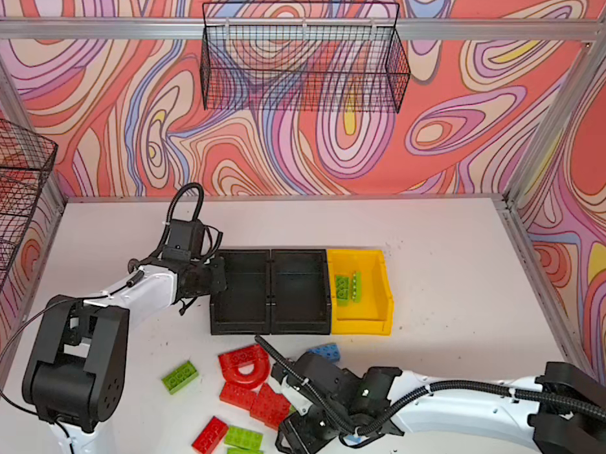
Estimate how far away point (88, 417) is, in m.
0.511
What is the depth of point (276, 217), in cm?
126.6
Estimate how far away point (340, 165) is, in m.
1.219
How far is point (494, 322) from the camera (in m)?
1.011
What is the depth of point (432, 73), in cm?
104.2
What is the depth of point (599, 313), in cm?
96.3
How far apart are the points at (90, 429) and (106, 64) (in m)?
0.768
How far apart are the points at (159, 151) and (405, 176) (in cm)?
63.3
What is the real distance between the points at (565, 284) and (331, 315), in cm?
56.0
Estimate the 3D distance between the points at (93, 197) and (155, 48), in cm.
46.4
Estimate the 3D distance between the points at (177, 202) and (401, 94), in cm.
43.9
